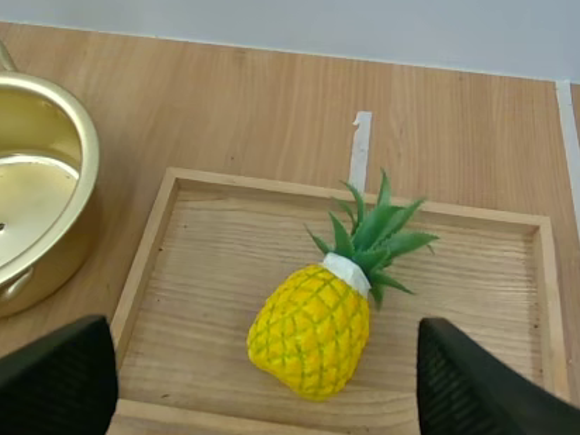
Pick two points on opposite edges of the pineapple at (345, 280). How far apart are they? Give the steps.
Physical size ~ 11.1 cm
Endpoints: (279, 379), (396, 206)
Apparent size = sqrt((396 - 279)**2 + (379 - 206)**2) = 209 px
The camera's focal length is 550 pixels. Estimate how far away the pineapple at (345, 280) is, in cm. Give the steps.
Depth = focal length * physical size / apparent size = 550 * 11.1 / 209 = 29.2 cm
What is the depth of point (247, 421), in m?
0.29
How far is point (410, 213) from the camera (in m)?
0.32
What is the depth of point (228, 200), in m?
0.38
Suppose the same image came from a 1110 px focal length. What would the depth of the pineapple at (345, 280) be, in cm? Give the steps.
Depth = focal length * physical size / apparent size = 1110 * 11.1 / 209 = 59.0 cm
